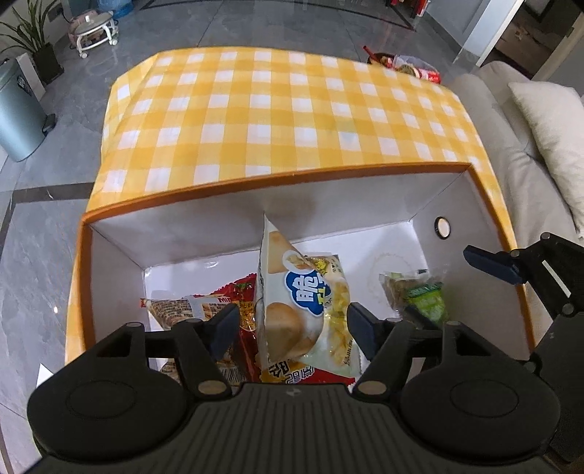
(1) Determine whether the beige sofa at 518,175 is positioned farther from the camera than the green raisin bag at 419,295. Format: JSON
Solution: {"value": true}
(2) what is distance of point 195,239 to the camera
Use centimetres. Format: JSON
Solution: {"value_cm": 20.0}
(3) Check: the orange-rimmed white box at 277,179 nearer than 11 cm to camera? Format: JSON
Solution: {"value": false}
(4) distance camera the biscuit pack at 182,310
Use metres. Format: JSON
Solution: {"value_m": 0.180}
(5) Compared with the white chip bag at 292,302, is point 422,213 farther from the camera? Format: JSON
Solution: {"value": true}
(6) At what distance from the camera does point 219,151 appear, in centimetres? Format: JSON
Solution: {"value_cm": 28.7}
